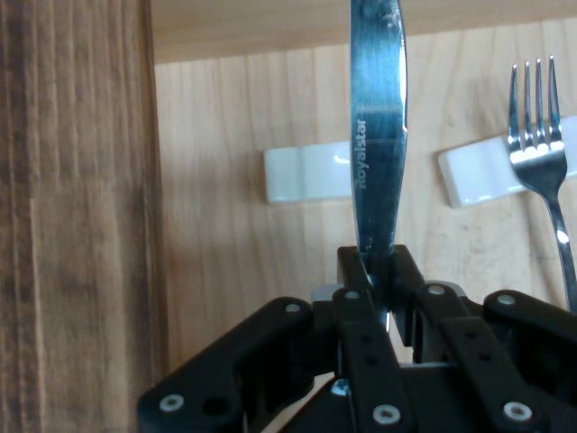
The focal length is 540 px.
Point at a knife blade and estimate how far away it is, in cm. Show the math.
Position in the image: (377, 29)
Edge pixels: (351, 142), (406, 142)
Span in pixels = 406 - 351 = 55 px
True span ~ 1.8 cm
Distance from the camera = focal length * true span / span in pixels = 540 * 1.8 / 55 = 17.7 cm
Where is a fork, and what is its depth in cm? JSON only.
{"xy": [539, 162], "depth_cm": 27.6}
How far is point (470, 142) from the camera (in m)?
0.302
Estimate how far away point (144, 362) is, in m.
0.212
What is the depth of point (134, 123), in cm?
21.6
